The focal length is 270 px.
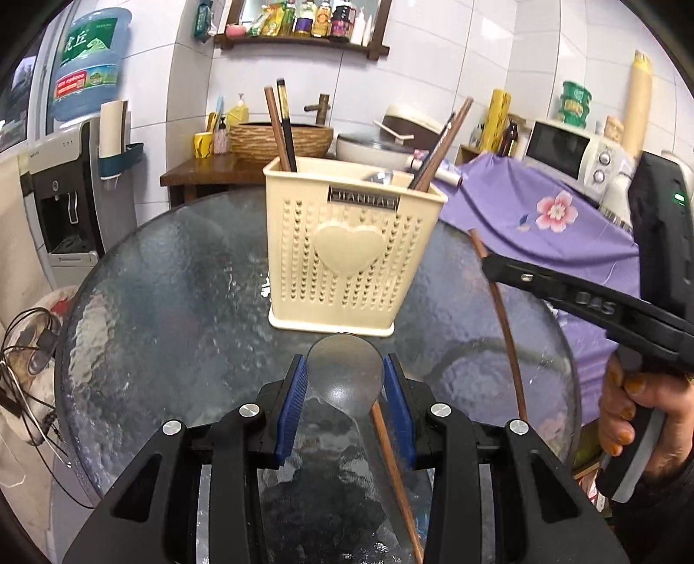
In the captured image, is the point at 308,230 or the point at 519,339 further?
the point at 519,339

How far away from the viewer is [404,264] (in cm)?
22.8

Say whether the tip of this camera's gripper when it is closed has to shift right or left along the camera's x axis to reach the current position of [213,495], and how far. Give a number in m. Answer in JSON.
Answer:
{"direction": "left", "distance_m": 0.031}

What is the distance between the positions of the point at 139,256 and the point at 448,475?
450 mm

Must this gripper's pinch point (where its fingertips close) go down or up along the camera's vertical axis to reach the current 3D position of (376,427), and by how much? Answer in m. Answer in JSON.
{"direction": "down", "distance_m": 0.076}

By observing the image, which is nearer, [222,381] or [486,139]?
[222,381]

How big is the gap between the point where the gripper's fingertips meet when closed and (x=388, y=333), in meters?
0.156

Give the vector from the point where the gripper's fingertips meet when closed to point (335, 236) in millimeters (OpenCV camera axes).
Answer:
(-8, -78, 73)

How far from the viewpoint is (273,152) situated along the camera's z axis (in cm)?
73.7

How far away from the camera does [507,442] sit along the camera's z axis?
0.193 ft

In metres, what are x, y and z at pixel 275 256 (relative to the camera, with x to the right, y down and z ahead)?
(-0.059, -0.030, 0.215)

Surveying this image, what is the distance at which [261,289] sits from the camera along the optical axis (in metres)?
0.313

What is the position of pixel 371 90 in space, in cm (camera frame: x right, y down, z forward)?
(11.7, -93.3, 97.6)

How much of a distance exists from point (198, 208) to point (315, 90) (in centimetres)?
88.4

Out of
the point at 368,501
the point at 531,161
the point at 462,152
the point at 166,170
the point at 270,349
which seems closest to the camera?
the point at 368,501

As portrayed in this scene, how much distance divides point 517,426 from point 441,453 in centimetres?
2.7

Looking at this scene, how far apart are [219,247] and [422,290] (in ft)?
1.016

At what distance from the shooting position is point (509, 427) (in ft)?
0.207

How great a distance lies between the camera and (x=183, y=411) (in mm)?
172

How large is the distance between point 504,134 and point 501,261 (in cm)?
117.1

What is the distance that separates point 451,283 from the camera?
39.7 centimetres

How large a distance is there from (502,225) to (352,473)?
2.831 ft

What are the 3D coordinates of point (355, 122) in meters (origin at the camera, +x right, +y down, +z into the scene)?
(0.043, -0.795, 1.067)

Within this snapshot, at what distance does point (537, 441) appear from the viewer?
0.178ft

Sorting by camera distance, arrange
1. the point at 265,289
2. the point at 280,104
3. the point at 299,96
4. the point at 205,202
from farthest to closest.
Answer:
the point at 299,96, the point at 205,202, the point at 265,289, the point at 280,104

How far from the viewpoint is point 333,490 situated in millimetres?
150

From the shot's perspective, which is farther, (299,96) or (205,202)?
(299,96)
